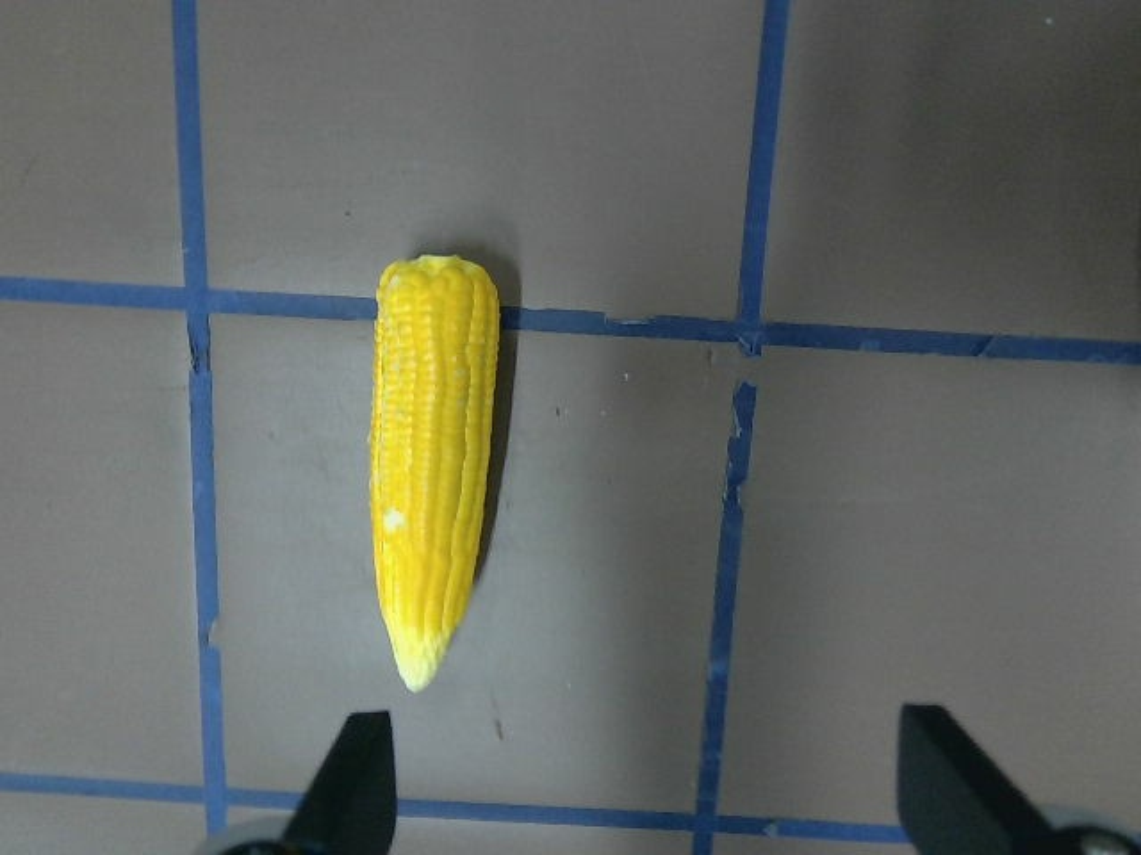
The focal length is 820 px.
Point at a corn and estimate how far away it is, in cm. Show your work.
Pixel: (437, 301)
Edge pixels: (418, 690), (440, 256)
Size in the image = sqrt((440 - 418)^2 + (690 - 256)^2) = 435 px
Physical size ≈ 18.1 cm
Depth = focal length * physical size / size in the image = 820 * 18.1 / 435 = 34.1 cm
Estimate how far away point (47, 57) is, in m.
0.321
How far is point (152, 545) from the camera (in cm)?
36.0
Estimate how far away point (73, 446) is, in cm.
35.1
